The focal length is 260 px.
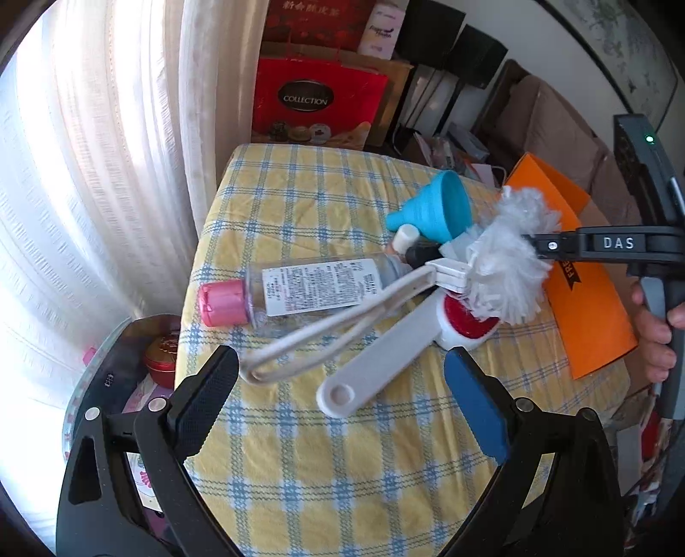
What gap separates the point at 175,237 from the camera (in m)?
0.336

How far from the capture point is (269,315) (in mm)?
141

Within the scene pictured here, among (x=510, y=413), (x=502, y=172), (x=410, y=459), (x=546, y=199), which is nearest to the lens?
(x=510, y=413)

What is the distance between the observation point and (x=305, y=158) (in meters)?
0.272

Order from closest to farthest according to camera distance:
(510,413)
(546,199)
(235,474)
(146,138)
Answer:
(510,413) → (235,474) → (146,138) → (546,199)

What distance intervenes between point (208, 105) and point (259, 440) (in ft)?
0.924

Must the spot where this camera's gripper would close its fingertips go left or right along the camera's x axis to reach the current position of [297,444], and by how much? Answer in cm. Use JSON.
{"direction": "left", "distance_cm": 2.4}

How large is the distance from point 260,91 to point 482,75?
29.96 inches

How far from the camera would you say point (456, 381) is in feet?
0.308

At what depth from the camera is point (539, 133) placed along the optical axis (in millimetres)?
678

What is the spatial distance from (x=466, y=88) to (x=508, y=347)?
1.124m

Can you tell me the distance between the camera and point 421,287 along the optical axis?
6.37 inches

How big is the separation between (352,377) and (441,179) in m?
0.148

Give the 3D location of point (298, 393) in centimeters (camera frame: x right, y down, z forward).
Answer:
(-2.5, 6.9, 14.4)

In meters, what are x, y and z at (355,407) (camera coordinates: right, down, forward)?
(0.008, 0.071, 0.130)

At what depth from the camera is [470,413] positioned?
78 millimetres

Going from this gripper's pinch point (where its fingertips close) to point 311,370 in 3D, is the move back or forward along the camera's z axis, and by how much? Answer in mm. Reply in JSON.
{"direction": "forward", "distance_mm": 23}

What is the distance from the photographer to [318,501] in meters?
0.108

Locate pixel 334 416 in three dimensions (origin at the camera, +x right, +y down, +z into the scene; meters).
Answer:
(-0.003, 0.074, 0.127)

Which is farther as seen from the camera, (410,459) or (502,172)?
(502,172)

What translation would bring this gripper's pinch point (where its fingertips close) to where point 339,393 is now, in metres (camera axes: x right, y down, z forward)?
(0.000, 0.028, 0.002)

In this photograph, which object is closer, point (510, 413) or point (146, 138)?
point (510, 413)

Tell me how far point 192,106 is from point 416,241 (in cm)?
24.0

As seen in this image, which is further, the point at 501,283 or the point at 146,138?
the point at 146,138

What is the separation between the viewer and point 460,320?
0.167 metres

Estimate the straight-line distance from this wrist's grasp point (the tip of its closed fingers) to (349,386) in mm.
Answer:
25
